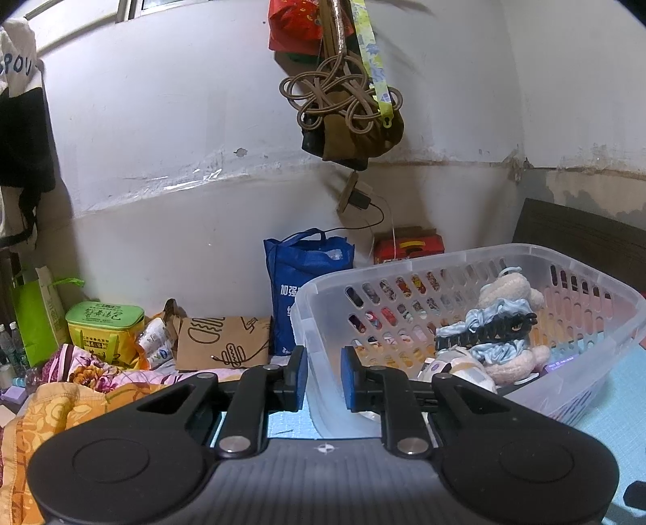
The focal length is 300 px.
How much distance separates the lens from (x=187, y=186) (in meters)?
0.83

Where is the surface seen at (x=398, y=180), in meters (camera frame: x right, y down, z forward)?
(0.260, -0.375, 0.989)

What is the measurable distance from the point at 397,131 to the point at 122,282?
0.98m

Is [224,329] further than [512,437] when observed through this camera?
Yes

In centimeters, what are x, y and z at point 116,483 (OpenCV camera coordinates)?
(-4.3, 4.0, 4.1)

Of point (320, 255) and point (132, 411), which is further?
point (320, 255)

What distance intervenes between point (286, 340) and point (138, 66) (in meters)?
1.06

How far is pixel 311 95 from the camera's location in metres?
0.65

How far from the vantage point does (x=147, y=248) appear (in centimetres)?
85.4

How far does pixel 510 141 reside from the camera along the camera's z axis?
40.63 inches

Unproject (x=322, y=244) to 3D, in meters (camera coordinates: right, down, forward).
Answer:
(-0.004, -0.138, 0.947)

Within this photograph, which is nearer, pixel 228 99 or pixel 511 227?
pixel 228 99

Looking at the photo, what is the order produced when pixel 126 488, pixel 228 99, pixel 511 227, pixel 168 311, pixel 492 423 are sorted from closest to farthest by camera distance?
pixel 126 488
pixel 492 423
pixel 228 99
pixel 168 311
pixel 511 227

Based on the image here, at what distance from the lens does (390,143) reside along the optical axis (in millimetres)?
732

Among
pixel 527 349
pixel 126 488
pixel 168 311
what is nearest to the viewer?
pixel 126 488

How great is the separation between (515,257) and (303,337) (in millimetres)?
260

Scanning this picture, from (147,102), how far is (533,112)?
1.52 m

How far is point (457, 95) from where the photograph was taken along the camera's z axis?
919mm

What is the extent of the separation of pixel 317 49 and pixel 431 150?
554mm

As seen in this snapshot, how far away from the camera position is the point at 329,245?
3.065 ft

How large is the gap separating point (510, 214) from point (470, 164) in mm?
333

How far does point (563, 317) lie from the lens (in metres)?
0.24

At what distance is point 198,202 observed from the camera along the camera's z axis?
0.85 meters
